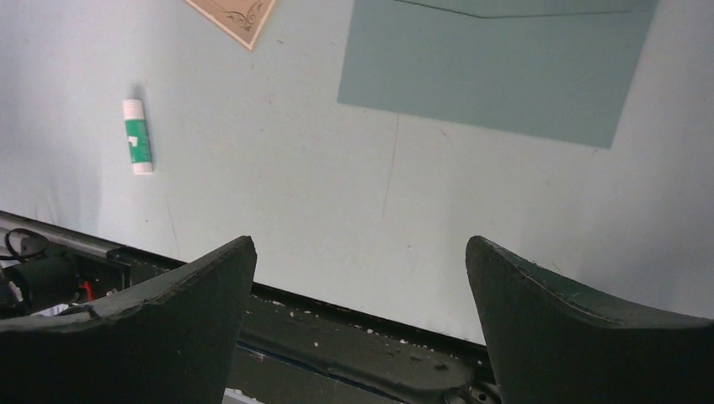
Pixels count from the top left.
Is the point at 104,29 or the point at 493,209 the nearer one?
The nearer one is the point at 493,209.
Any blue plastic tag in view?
No
Find the depth of the point at 573,241.
Estimated at 273 millimetres.
Based on this photo, what's the distance between the envelope @ 498,59 and the point at 417,79? If it isn't there, say "not visible".
About 63 millimetres.
